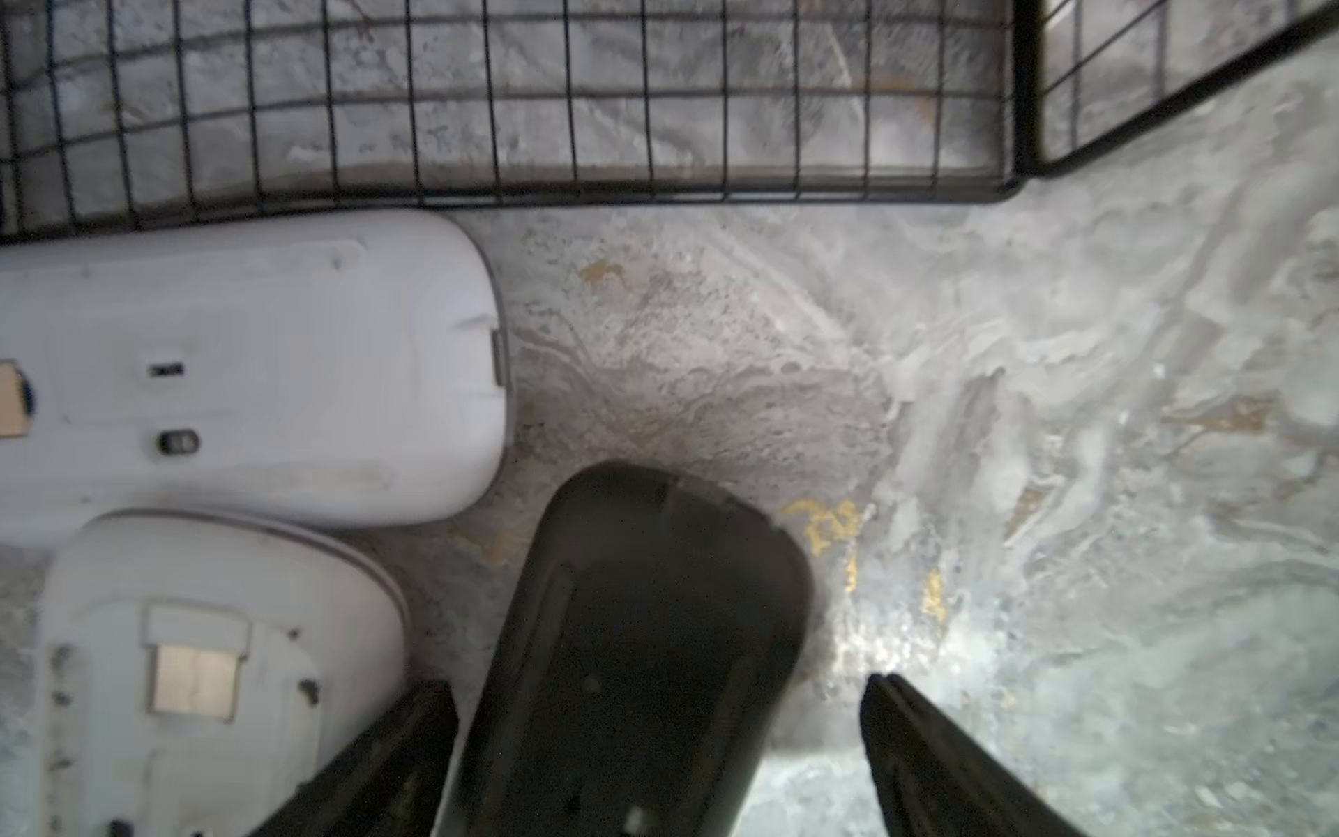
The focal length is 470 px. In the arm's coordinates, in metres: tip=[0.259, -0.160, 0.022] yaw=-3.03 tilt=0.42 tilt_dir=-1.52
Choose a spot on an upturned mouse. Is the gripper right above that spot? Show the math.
Upturned mouse: pixel (247, 369)
Spot straight below the gripper: (659, 692)
Error right in the image ≈ -0.068 m
Error up in the image ≈ 0.060 m
Image right, in the arm's axes = (cos(yaw), sin(yaw)) = (cos(-3.03), sin(-3.03)) = (-0.994, -0.111)
Image up, in the arm's axes = (-sin(yaw), cos(yaw)) = (0.111, -0.994)
Move = error right · image right + error up · image up = -0.068 · (-0.994, -0.111) + 0.060 · (0.111, -0.994) = (0.074, -0.052) m
Goal = tip + move = (0.259, -0.160) + (0.074, -0.052) = (0.333, -0.212) m
Length of the move = √(0.074² + (-0.052)²) = 0.090 m
Lined up (within 0.02 m)? 0.090 ≥ 0.02, so no
